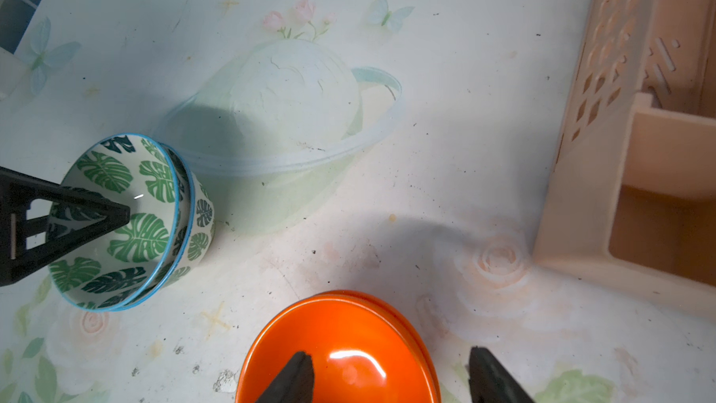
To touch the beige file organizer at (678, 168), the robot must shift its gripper 16 centimeters to the right, 4 centimeters up and 7 centimeters forward.
